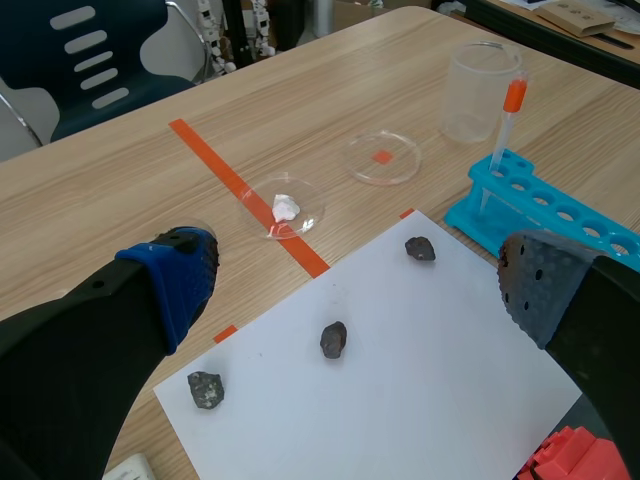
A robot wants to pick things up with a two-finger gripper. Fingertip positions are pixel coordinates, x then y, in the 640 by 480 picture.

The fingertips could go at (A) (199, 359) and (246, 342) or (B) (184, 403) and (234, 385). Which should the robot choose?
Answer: B

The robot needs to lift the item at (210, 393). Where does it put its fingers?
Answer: [[183, 413], [235, 371]]

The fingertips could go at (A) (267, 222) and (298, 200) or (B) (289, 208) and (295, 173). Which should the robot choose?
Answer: A

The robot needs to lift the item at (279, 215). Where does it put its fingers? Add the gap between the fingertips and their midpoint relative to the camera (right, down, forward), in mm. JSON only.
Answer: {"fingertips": [[284, 231], [286, 192]], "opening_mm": 56, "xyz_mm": [-40, -38, 411]}

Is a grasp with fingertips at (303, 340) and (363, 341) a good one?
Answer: Yes

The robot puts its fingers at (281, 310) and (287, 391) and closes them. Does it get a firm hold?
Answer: No

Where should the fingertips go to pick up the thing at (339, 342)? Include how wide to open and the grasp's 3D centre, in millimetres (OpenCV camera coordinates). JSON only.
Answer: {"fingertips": [[307, 343], [359, 342]], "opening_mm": 42, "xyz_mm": [8, 77, 317]}

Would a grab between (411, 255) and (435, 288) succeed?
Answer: No

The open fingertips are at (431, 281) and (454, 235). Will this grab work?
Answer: No

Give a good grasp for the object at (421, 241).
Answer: [[412, 227], [422, 282]]

